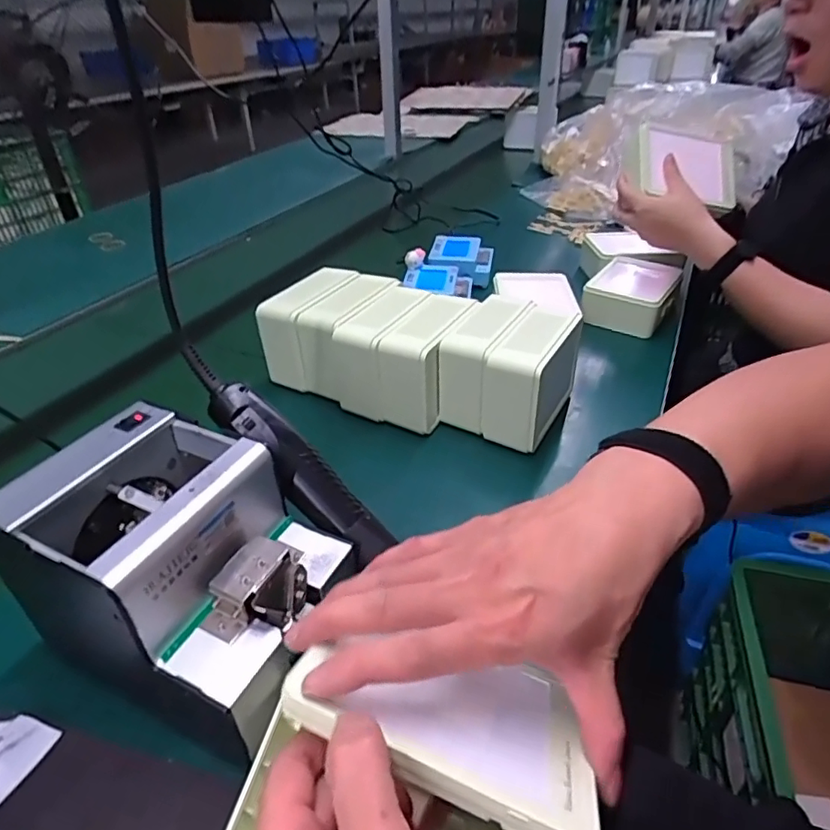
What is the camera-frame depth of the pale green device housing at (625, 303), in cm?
82.1
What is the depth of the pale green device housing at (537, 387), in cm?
60.0
